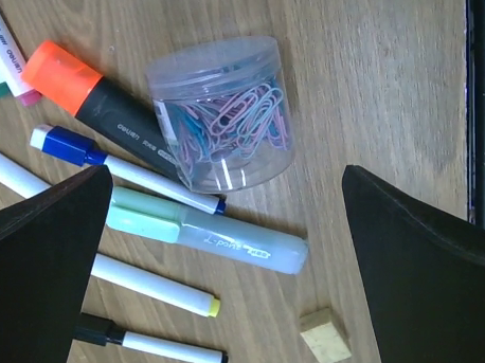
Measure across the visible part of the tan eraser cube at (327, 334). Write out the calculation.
Physical span ≈ 2.4 cm
Edges: (307, 345), (341, 328)
Span in pixels = sqrt((341 - 307)^2 + (345 - 328)^2) = 38 px
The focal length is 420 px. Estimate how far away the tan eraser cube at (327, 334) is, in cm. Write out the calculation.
Depth = focal length * physical span / span in pixels = 420 * 2.4 / 38 = 26.5 cm
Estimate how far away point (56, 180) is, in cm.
24.2
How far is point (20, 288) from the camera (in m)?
0.090
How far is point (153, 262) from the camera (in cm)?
26.0
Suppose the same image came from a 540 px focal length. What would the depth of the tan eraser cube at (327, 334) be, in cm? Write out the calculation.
Depth = focal length * physical span / span in pixels = 540 * 2.4 / 38 = 34.1 cm
